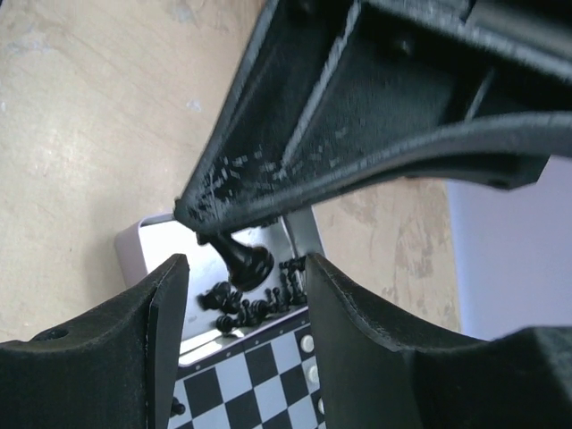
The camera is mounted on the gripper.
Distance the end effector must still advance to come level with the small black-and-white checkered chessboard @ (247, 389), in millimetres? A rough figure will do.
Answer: around 16 mm
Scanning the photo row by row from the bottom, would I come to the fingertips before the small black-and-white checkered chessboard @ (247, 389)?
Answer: no
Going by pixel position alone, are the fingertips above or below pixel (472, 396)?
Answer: above
